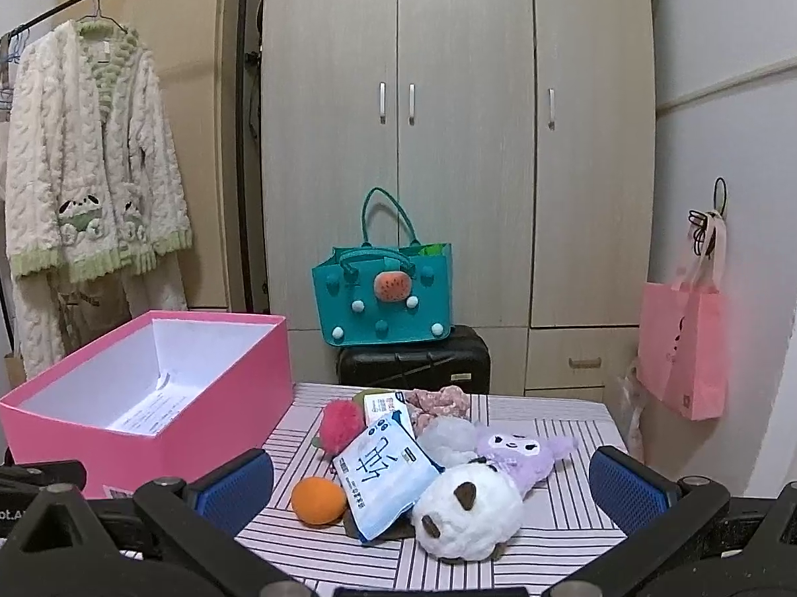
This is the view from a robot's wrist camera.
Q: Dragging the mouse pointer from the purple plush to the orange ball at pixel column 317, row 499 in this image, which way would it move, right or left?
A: left
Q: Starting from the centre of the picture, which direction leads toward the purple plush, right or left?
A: right
